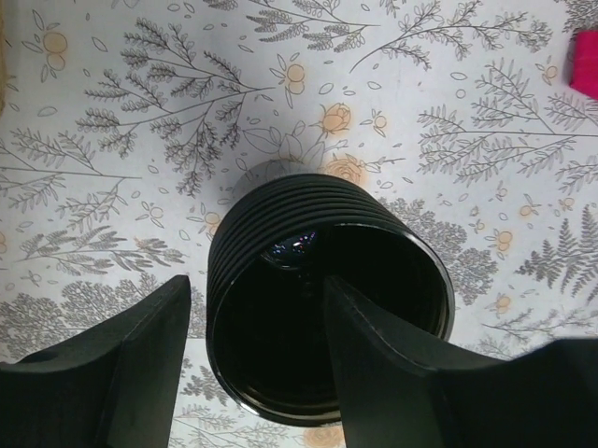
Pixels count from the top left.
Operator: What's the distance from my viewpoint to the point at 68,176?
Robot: about 9.5 inches
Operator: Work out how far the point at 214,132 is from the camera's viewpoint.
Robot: about 9.8 inches
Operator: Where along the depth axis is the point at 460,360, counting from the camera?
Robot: about 2.8 inches
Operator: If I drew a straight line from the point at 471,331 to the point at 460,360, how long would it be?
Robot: about 12.2 inches
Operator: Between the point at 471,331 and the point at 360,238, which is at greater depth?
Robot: the point at 471,331
